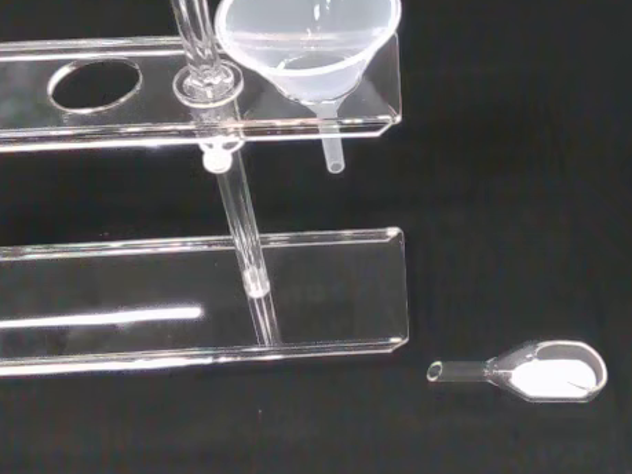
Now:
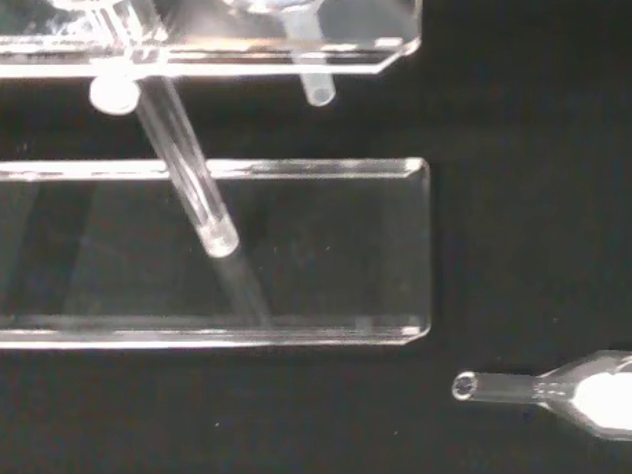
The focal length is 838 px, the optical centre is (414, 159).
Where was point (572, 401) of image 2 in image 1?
[509, 377]
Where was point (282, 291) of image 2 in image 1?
[303, 319]
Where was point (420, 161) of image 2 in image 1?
[397, 229]
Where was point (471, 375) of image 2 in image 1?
[439, 363]
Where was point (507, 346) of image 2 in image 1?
[463, 347]
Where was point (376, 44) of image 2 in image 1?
[376, 119]
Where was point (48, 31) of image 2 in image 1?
[180, 119]
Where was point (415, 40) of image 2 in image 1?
[394, 116]
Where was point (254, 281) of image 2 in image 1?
[282, 314]
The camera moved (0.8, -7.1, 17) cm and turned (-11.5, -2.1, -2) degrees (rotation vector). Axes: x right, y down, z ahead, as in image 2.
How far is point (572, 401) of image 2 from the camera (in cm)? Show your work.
In image 1: (509, 377)
Lens distortion: small
Corrected for the turn = (509, 377) rotated by (11.5, 2.1, 2) degrees = (532, 208)
Disparity in y = 208 − 401 = -193 px
Pixels from centre = 208 − 159 = 49 px
Depth = (focal length × move down − pixels from centre × move ahead) ÷ disparity = (838 × (-7.1) − 49 × 17) ÷ (-193) = (-5949.8 − 833) ÷ (-193) = -6782.8 ÷ (-193) = 35.1 cm
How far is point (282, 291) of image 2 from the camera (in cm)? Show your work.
In image 1: (303, 319)
Lens distortion: small
Corrected for the turn = (303, 319) rotated by (11.5, 2.1, 2) degrees = (333, 145)
Disparity in y = 145 − 291 = -146 px
Pixels from centre = 145 − 159 = -14 px
Depth = (focal length × move down − pixels from centre × move ahead) ÷ disparity = (838 × (-7.1) − (-14) × 17) ÷ (-146) = (-5949.8 − (-238)) ÷ (-146) = -5711.8 ÷ (-146) = 39.1 cm
